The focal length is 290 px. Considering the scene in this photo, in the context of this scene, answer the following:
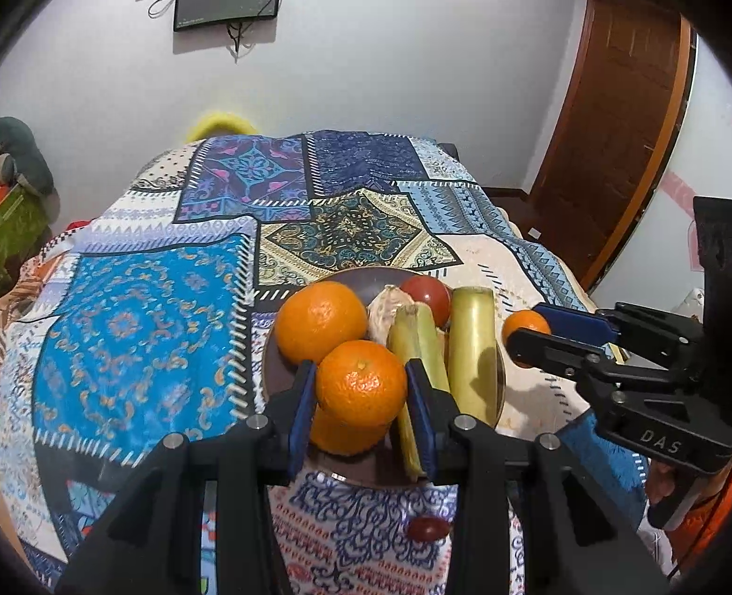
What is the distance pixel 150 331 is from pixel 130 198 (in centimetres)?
24.2

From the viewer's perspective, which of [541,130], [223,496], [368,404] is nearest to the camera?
[223,496]

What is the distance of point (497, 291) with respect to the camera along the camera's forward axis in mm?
305

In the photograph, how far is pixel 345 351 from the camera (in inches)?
4.22

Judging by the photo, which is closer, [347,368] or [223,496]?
[223,496]

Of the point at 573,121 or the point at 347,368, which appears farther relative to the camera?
the point at 573,121

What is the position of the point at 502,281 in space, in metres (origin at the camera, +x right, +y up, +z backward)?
(0.163, 0.019, -0.317)

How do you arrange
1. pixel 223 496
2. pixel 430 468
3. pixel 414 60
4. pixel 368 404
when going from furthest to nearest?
pixel 414 60, pixel 368 404, pixel 430 468, pixel 223 496

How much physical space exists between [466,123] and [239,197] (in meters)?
1.498

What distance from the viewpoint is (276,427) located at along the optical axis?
0.250 ft

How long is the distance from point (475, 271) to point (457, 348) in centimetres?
16.1

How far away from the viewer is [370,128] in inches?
47.74

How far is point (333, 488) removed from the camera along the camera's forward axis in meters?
0.160

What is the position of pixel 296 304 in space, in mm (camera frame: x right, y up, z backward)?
(-44, -5, -183)

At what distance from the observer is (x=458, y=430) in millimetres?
71

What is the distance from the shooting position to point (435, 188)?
1.522 feet

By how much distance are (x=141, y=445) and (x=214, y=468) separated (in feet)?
0.542

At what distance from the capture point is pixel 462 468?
0.206 ft

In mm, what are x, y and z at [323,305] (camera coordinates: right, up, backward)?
(-27, -5, -183)

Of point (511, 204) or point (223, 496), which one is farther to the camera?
point (511, 204)

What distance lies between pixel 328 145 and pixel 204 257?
13.48 inches

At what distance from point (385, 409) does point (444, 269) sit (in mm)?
251

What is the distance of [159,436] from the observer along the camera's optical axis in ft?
0.508
